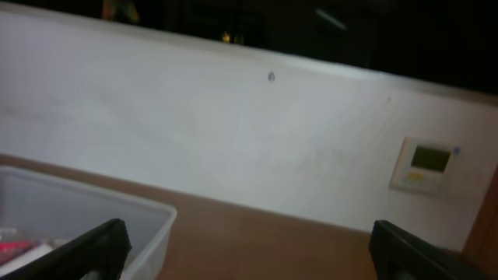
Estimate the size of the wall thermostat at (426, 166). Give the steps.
True size ~ 13.2 cm
Edge pixels: (397, 161), (451, 171)
Size in the image = sqrt((451 - 397)**2 + (171 - 161)**2) = 55 px
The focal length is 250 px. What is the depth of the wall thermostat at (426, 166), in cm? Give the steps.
Depth = focal length * true size / size in the image = 250 * 13.2 / 55 = 60.0 cm
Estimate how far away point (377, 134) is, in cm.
59.8
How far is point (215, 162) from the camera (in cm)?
65.5
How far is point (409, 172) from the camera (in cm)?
60.5
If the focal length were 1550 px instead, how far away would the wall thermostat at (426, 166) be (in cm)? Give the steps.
Depth = focal length * true size / size in the image = 1550 * 13.2 / 55 = 372.0 cm
